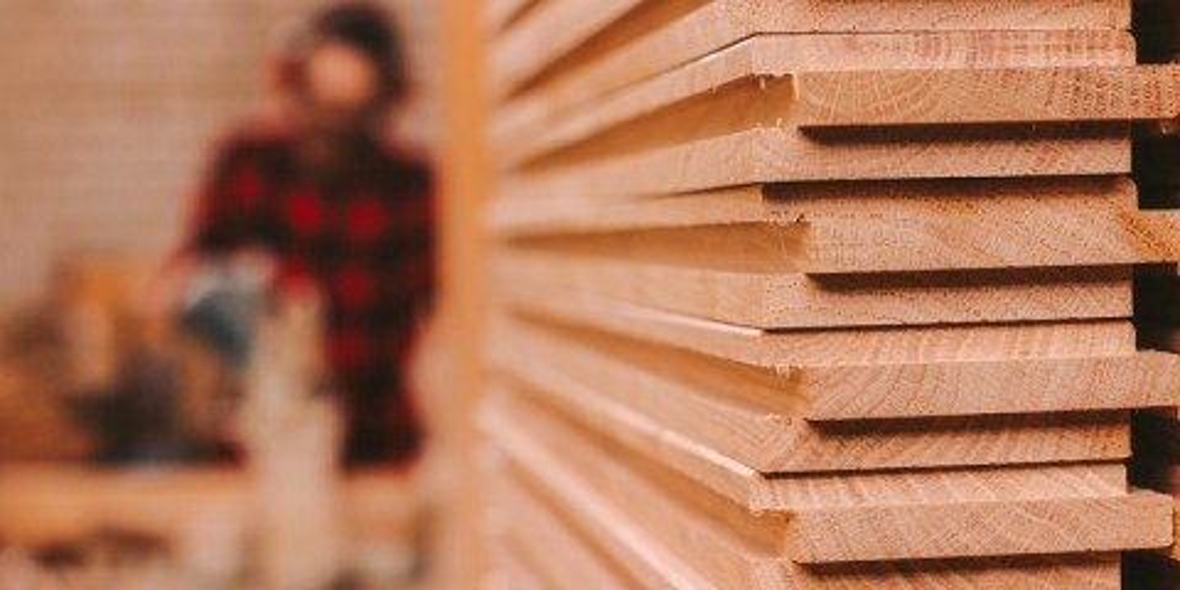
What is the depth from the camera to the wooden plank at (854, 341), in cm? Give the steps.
Edges: (526, 314), (1135, 350)
True span across the line of sight ≈ 35.0 cm
Span in the image = √((1135 - 526)² + (350 - 314)²) = 610 px
Focal length ≈ 1410 px
Depth = focal length · true span / span in the image = 1410 · 35.0 / 610 = 80.9 cm
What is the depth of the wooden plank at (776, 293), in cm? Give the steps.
Edges: (518, 285), (1134, 305)
True span across the line of sight ≈ 35.2 cm
Span in the image = √((1134 - 518)² + (305 - 285)²) = 616 px
Depth = focal length · true span / span in the image = 1410 · 35.2 / 616 = 80.6 cm
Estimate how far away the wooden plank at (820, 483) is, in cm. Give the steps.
Edges: (523, 388), (1125, 487)
True span across the line of sight ≈ 35.3 cm
Span in the image = √((1125 - 523)² + (487 - 388)²) = 610 px
Depth = focal length · true span / span in the image = 1410 · 35.3 / 610 = 81.6 cm
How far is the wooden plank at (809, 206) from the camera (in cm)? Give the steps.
Edges: (486, 219), (1133, 186)
True span across the line of sight ≈ 36.9 cm
Span in the image = √((1133 - 486)² + (219 - 186)²) = 648 px
Depth = focal length · true span / span in the image = 1410 · 36.9 / 648 = 80.3 cm
